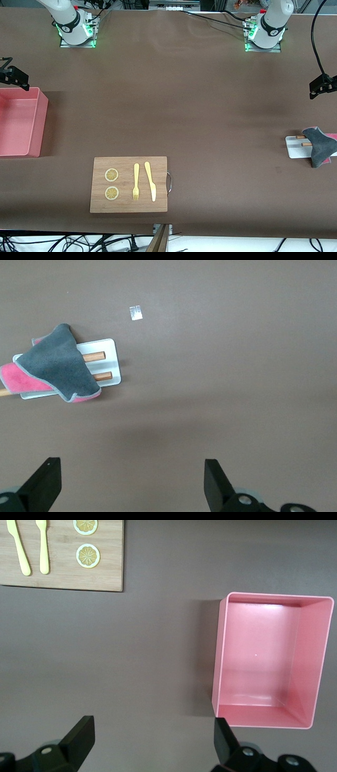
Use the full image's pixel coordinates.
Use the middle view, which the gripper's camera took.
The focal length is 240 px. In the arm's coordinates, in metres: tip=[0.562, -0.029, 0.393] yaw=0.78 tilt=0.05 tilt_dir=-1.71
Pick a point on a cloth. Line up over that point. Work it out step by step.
Cloth: at (59, 366)
Where the gripper would land: (152, 377)
Error right in the picture ≈ -0.159 m
Error up in the picture ≈ 0.042 m
Picture right, in the arm's axes = (cos(yaw), sin(yaw)) = (cos(0.78), sin(0.78)) = (0.711, 0.703)
Picture up, in the arm's axes = (-sin(yaw), cos(yaw)) = (-0.703, 0.711)
Move = error right · picture right + error up · picture up = -0.159 · (0.711, 0.703) + 0.042 · (-0.703, 0.711) = (-0.143, -0.082) m
New position = tip + move = (0.562, -0.029) + (-0.143, -0.082) = (0.419, -0.111) m
Length of the move = √((-0.143)² + (-0.082)²) = 0.165 m
Lined up already (within 0.02 m)? 0.165 ≥ 0.02, so no
